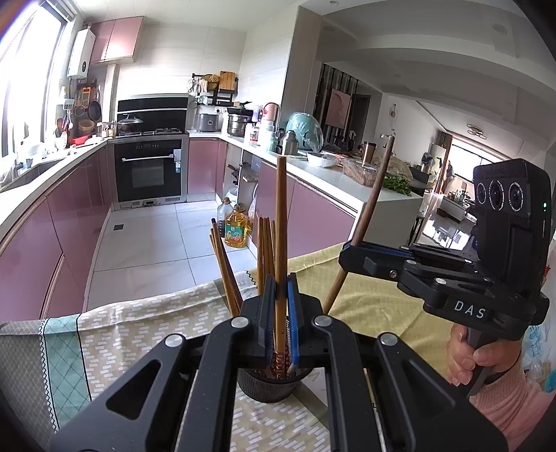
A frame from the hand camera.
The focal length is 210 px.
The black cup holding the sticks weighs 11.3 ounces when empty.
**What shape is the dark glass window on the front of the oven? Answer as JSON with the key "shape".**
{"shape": "rectangle"}

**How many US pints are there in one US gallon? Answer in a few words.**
Eight pints

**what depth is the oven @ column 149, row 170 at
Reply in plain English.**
It's roughly 186.2 centimeters from the lens.

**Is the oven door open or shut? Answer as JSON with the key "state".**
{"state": "shut"}

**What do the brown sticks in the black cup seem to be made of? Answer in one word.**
Wood

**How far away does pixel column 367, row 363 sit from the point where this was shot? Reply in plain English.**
It's about 6.1 centimeters away.

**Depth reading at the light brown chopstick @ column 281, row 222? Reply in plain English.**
Approximately 11.7 centimeters.

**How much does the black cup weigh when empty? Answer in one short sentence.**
The black cup weighs 11.3 ounces when empty.

